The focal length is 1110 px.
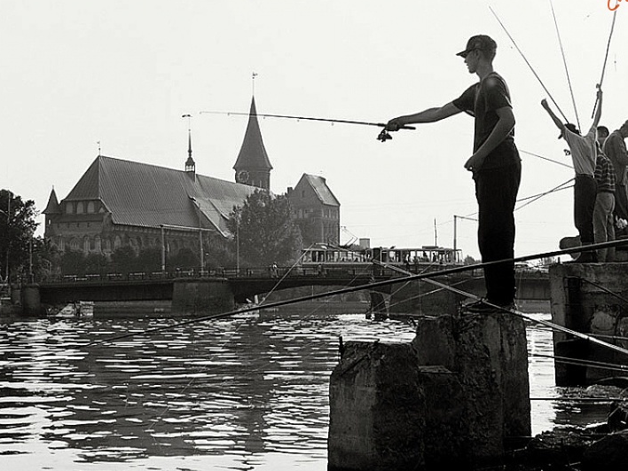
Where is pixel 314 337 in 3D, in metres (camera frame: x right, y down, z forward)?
(0.01, 2.66, 29.04)

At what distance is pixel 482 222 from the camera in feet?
21.7

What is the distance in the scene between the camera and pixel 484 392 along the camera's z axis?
6.09 m

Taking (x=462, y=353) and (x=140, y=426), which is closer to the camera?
(x=462, y=353)

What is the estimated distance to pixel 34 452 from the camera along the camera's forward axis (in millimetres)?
7120

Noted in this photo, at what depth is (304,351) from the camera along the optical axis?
20755 mm

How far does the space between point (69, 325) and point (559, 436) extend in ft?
143

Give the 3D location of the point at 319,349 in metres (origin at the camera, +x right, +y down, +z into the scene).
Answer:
(0.11, 2.25, 22.05)

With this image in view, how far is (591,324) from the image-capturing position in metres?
10.8

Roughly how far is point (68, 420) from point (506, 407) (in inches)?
155

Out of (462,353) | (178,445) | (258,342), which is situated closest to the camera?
(462,353)

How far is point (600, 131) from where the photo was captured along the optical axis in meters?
14.5

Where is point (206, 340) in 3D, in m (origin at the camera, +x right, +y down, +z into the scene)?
(-2.66, 2.58, 27.46)

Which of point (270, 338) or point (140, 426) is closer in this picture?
point (140, 426)

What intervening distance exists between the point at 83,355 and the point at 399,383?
50.9 ft

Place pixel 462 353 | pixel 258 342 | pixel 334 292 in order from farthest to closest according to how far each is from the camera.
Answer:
pixel 258 342 → pixel 462 353 → pixel 334 292

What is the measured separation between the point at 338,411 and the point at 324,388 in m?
6.09

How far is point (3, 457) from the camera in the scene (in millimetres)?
6987

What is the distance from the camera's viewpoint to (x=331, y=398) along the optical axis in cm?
555

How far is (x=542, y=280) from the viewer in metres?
53.5

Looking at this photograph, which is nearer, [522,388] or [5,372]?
[522,388]

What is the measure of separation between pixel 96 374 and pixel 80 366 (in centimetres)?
193

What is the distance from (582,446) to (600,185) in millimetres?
6028
